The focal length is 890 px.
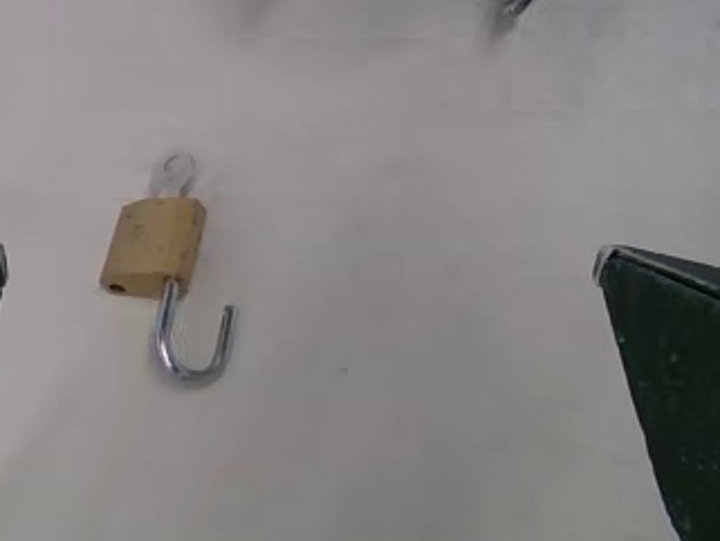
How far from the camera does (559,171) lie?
0.211m

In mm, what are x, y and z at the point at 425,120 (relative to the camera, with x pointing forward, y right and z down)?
(216, 15, -36)

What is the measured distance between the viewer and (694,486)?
3.59 inches

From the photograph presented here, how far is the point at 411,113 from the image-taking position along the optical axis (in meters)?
0.217

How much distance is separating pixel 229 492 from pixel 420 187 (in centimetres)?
8.2

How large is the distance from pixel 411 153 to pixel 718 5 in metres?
0.094

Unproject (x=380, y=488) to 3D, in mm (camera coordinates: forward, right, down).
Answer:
(171, 3, 41)

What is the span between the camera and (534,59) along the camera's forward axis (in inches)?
8.93

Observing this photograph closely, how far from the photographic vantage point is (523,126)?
8.53 inches

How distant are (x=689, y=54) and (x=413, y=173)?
0.260 feet

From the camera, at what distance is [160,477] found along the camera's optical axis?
6.70 inches

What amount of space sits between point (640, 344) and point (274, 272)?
0.347 feet

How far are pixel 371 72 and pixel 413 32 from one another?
17 mm

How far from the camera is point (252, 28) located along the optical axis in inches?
8.99

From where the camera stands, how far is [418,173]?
209mm

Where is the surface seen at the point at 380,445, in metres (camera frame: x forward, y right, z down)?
(0.175, 0.003, 0.034)

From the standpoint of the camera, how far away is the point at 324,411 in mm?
179
